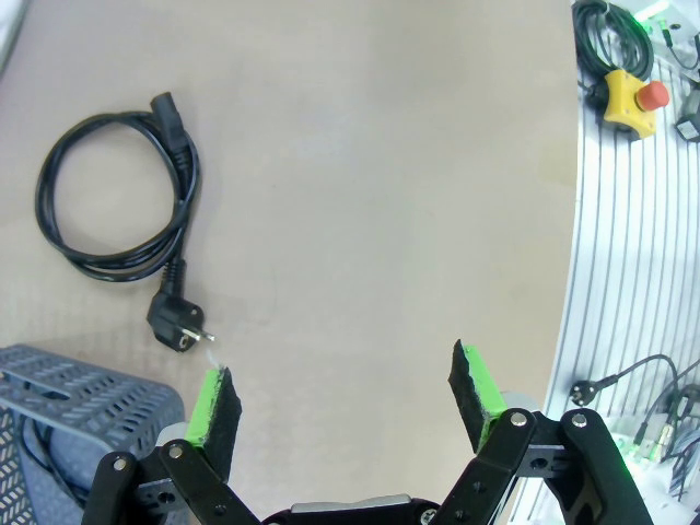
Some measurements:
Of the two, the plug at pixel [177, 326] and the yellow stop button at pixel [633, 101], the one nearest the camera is the plug.
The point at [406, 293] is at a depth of 0.300 meters.
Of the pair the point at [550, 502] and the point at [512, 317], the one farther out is the point at [550, 502].
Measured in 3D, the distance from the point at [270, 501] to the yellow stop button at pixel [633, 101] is 0.627 meters.
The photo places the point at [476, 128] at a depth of 0.299 meters.
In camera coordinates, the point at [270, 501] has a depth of 0.300 meters.
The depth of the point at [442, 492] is 0.309 meters.
